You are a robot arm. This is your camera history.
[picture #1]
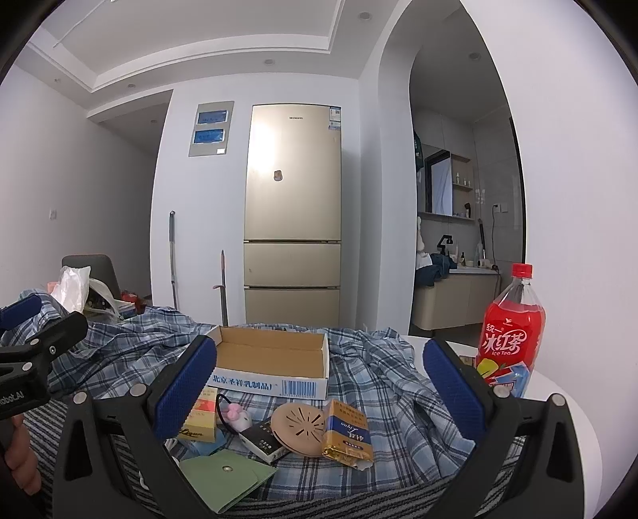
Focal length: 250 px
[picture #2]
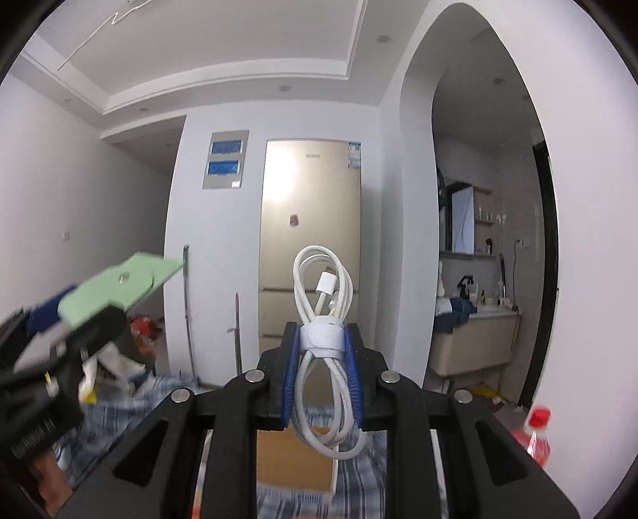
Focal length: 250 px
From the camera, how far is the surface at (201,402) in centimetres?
7
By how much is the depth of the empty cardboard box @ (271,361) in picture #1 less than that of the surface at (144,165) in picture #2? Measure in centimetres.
221
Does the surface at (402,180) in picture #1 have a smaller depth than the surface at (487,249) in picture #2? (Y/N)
Y
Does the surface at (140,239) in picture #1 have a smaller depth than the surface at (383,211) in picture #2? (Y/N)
N
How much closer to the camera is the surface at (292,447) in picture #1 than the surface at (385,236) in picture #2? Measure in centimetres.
147
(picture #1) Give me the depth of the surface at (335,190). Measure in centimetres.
129
